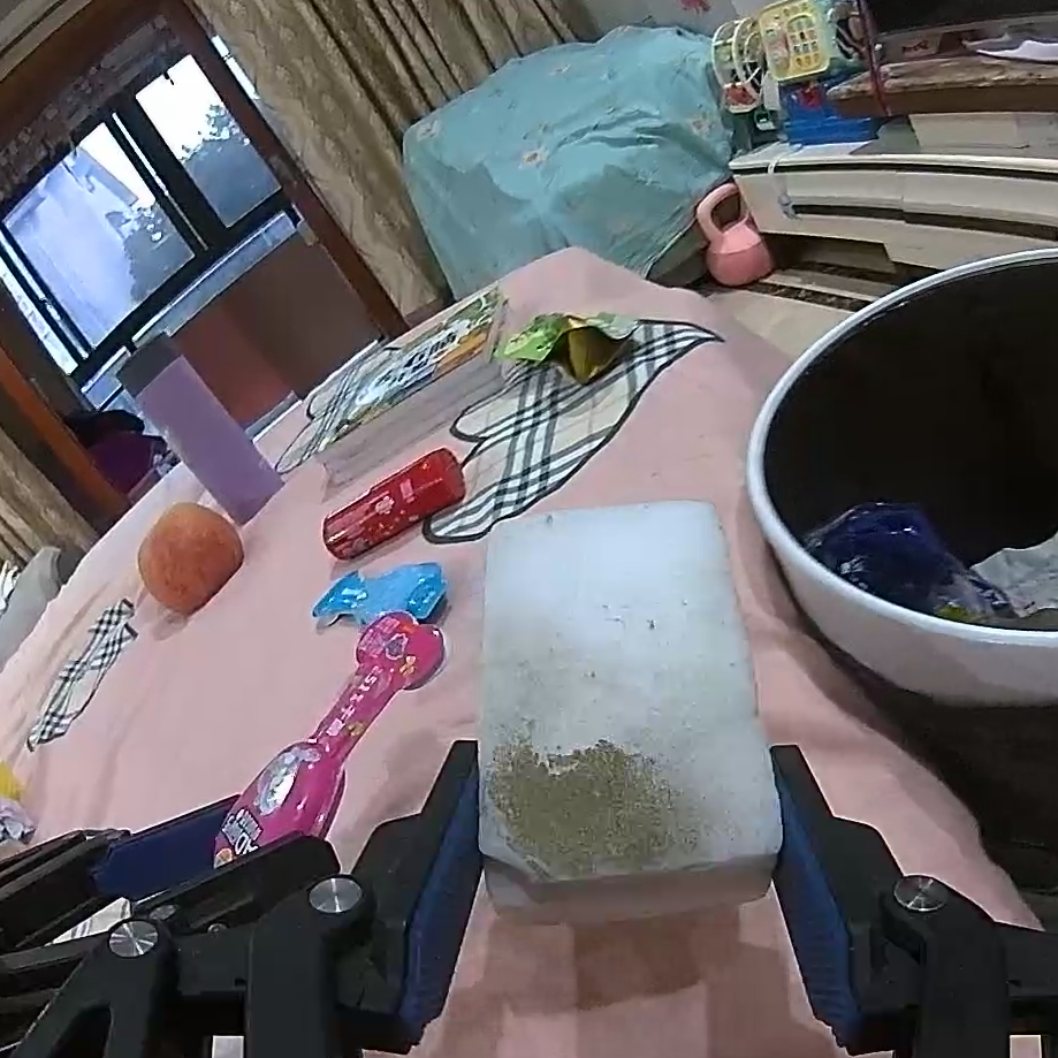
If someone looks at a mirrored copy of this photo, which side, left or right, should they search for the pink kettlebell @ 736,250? left
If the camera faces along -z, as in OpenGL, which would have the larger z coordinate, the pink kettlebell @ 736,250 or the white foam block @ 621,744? the white foam block
